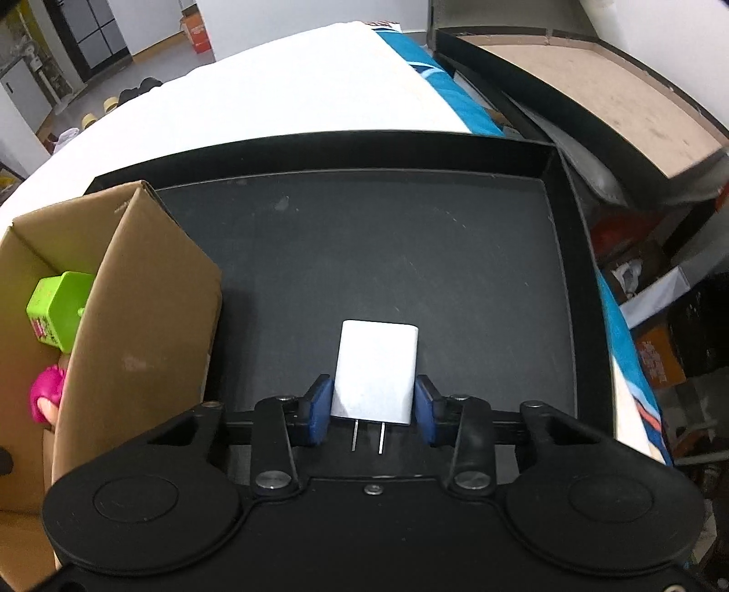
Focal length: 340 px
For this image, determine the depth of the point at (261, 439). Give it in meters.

0.07

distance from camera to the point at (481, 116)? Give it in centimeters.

26

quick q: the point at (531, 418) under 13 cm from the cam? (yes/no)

yes

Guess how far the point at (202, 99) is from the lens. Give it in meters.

0.31

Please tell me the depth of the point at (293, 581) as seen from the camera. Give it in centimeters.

3

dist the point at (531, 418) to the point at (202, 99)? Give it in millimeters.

432

